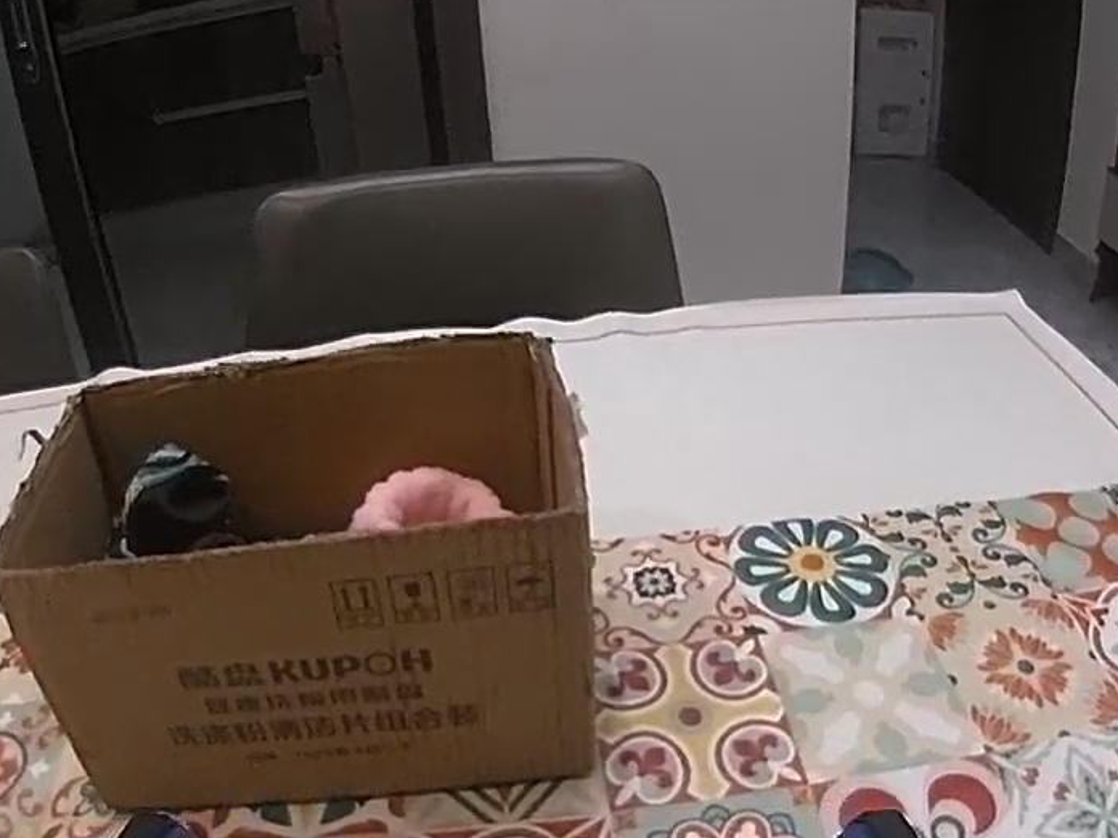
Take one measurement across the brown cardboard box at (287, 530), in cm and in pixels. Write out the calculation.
True size ≈ 21.4 cm
Edges: (269, 352), (315, 801)
Size in the image = √((315 − 269)² + (801 − 352)²) = 451 px
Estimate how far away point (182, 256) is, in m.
3.03
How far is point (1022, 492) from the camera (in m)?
0.59
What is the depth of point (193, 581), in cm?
35.3
